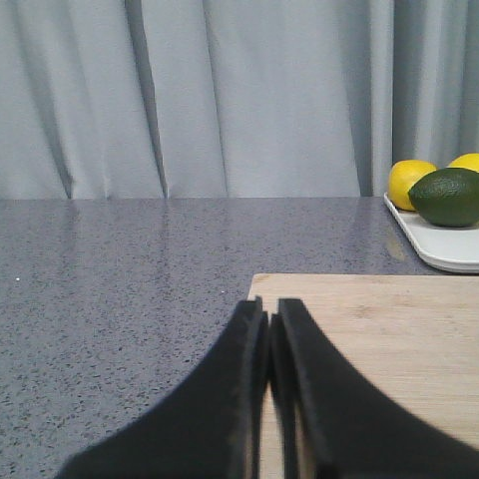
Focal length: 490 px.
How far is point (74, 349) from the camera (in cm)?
32.5
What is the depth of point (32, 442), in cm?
24.4
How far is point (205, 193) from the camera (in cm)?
70.8
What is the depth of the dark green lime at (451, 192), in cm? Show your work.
Physical span ≈ 6.2 cm
Opposite edges: (451, 168), (451, 226)
Span in pixels = 226 - 168 = 58 px
Depth = focal length · physical span / span in pixels = 490 · 6.2 / 58 = 52.4 cm
